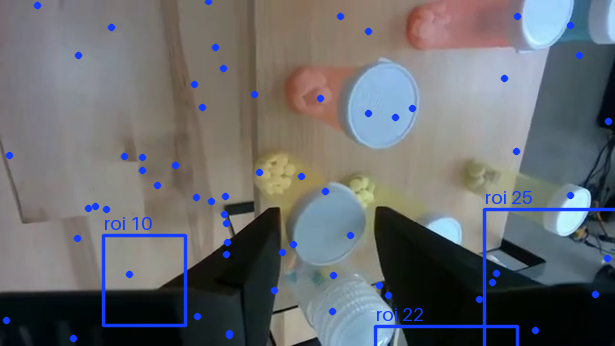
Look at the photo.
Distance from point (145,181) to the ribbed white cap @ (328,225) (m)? ~0.22m.
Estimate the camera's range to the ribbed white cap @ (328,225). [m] ~0.10m.
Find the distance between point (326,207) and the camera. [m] ~0.10m.
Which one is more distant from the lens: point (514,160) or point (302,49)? Point (514,160).
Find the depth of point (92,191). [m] ~0.26m.
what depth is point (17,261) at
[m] ~0.25m.
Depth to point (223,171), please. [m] ~0.29m.
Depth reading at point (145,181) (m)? ~0.27m.
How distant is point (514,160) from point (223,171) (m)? ~0.24m.
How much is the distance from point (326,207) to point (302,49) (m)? ~0.08m.
